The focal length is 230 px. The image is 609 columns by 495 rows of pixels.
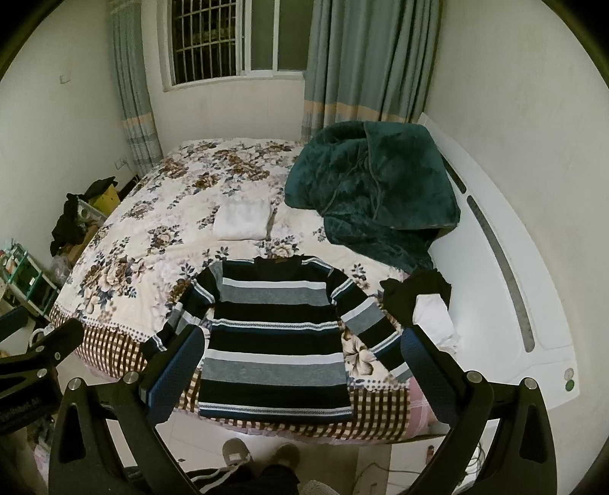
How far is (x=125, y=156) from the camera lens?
1496 millimetres

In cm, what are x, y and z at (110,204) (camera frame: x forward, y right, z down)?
(127.9, -143.1, -40.1)

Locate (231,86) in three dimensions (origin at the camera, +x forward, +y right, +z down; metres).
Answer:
(1.410, -0.558, -1.346)

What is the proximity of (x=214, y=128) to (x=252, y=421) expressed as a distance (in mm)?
2075

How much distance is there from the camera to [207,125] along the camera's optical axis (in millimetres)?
1701

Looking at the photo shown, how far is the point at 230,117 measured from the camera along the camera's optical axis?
162.4 centimetres

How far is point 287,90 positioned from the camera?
4.580 feet

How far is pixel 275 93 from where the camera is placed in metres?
1.429

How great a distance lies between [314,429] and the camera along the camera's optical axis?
438 mm

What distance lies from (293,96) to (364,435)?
1.909m

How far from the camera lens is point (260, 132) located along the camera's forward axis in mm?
1686

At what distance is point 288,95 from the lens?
56.23 inches

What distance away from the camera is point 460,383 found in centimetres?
7.4

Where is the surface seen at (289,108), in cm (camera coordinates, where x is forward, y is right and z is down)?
(150.6, -10.4, -112.5)
